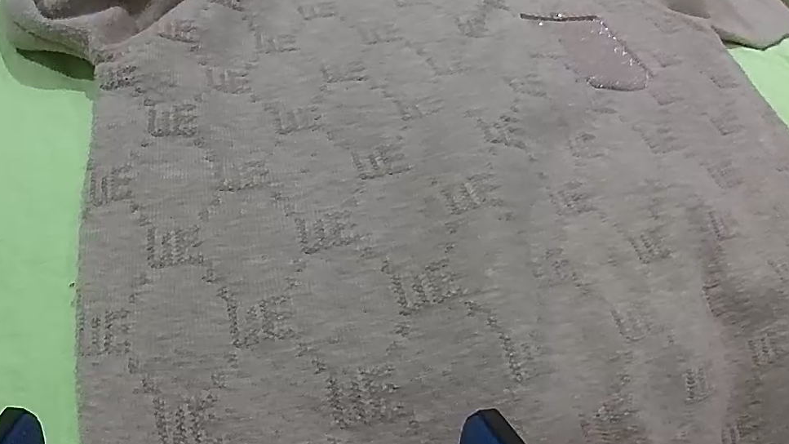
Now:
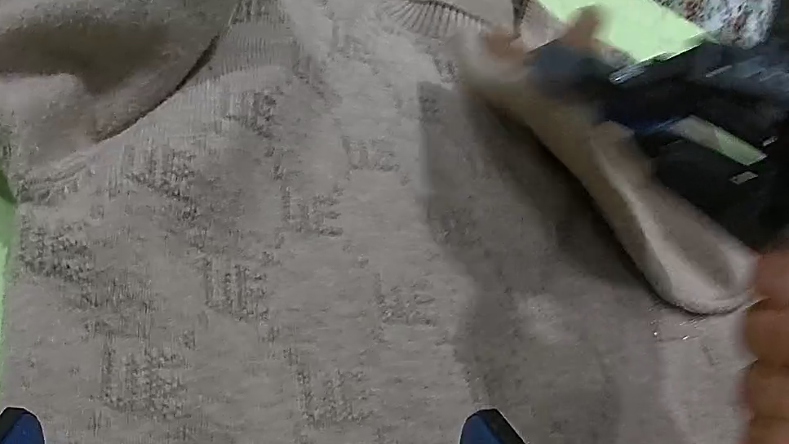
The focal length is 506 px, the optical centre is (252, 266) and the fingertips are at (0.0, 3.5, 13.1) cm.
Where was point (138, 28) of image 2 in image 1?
out of view
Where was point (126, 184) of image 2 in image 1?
[156, 38]
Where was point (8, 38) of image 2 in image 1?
out of view
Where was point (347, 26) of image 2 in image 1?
out of view
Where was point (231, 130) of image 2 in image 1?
[214, 7]
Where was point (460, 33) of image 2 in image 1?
out of view
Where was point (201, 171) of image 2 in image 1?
[199, 27]
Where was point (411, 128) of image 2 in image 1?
out of view
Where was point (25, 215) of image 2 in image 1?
[101, 67]
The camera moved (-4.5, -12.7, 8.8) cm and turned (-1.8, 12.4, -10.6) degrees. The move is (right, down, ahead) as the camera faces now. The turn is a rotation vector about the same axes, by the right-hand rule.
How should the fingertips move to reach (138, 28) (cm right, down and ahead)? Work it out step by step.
Match in image 1: out of view, so can't triangulate
Depth ≈ 17.4 cm
Right of the camera ≈ -4.4 cm
Down from the camera ≈ -9.1 cm
Offset = (right, down, depth) - fingertips = (-4.4, -9.1, 17.4) - (0.0, 3.5, 13.1) = (-4.4, -12.6, 4.3) cm
Is that point where the fingertips would close? no
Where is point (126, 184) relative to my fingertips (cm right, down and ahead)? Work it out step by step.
Match in image 1: (156, 38)
Lens distortion: too large to triangulate
Depth ≈ 16.4 cm
Right of the camera = (x - centre x) · depth / focal length = (126 - 252) · 16.4 / 506 = -4.1 cm
Down from the camera = (y - centre y) · depth / focal length = (184 - 266) · 16.4 / 506 = -2.7 cm
Offset = (right, down, depth) - fingertips = (-4.1, -2.7, 16.4) - (0.0, 3.5, 13.1) = (-4.1, -6.2, 3.3) cm
Is that point where the fingertips would close? no
